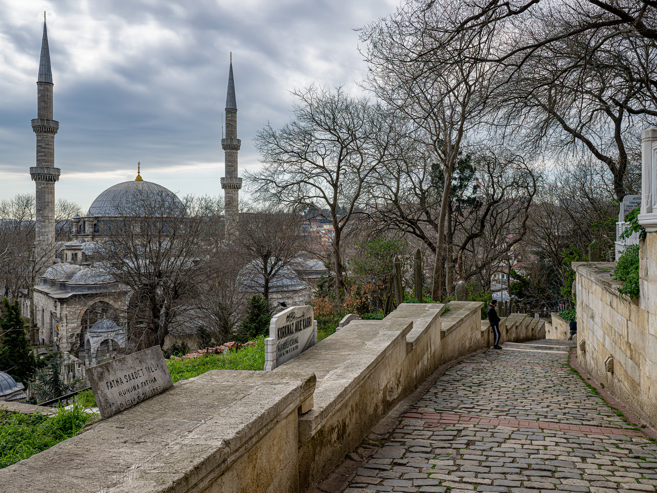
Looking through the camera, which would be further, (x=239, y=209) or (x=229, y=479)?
(x=239, y=209)

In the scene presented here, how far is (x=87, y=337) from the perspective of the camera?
121 ft

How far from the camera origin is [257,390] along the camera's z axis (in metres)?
2.80

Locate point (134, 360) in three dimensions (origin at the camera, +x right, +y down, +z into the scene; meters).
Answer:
(-1.04, 0.62, 2.67)

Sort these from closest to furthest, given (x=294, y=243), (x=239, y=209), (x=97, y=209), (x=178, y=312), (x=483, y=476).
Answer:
(x=483, y=476) < (x=178, y=312) < (x=294, y=243) < (x=239, y=209) < (x=97, y=209)

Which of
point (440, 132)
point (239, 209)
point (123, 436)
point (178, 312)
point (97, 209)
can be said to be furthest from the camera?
point (97, 209)

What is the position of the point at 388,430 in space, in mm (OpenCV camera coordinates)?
(572, 1751, 4728)

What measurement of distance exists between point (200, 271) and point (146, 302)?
307 centimetres

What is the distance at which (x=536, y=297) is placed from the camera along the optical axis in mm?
37583

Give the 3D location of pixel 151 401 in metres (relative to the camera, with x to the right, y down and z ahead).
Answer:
(-0.95, 0.83, 2.66)

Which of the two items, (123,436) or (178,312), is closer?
(123,436)

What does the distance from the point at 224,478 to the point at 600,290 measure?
8.62 meters

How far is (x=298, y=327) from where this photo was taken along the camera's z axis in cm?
474

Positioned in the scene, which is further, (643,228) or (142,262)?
(142,262)

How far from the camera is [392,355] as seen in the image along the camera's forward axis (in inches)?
214

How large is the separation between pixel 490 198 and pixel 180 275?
15040mm

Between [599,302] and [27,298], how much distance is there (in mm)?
50220

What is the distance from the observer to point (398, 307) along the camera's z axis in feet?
29.6

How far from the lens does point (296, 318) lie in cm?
467

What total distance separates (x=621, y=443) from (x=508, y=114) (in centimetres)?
850

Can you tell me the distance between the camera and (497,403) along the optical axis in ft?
20.4

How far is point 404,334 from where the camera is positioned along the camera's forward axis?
595 cm

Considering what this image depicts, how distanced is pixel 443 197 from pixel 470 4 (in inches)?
347
